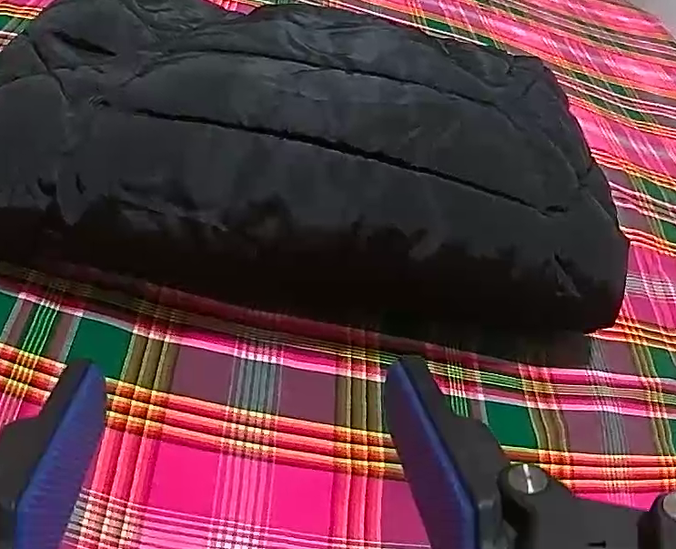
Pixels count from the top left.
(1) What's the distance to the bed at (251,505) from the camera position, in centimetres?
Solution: 28.1
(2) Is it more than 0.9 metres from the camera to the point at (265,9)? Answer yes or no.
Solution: No
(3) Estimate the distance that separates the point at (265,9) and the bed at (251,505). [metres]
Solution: 0.369
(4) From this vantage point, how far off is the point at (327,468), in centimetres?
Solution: 30.9
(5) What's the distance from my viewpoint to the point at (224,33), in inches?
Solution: 14.6
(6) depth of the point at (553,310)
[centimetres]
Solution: 37.9
